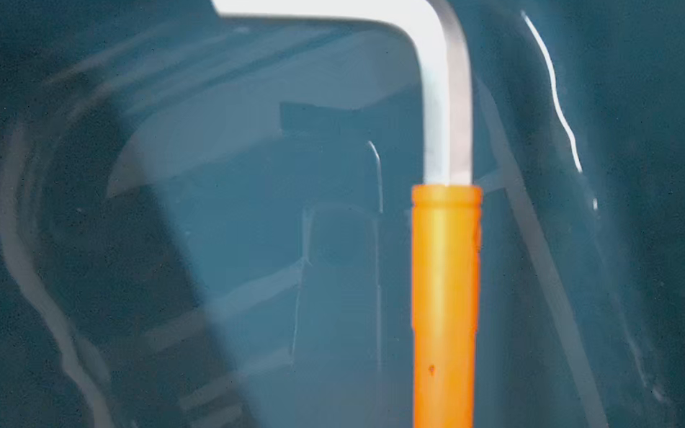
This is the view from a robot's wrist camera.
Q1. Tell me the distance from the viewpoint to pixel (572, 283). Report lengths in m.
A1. 0.122m.

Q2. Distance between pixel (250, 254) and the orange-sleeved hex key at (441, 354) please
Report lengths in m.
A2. 0.066m.

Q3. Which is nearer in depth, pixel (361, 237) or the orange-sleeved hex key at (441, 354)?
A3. The orange-sleeved hex key at (441, 354).

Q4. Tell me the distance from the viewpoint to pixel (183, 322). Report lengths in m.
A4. 0.127m.

